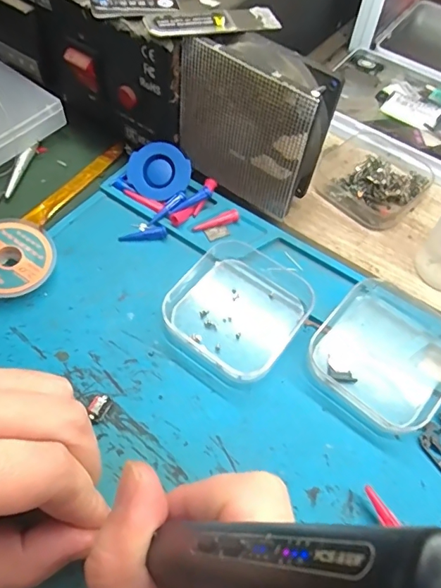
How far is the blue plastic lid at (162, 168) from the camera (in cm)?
28.2
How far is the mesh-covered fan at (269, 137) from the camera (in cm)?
25.9
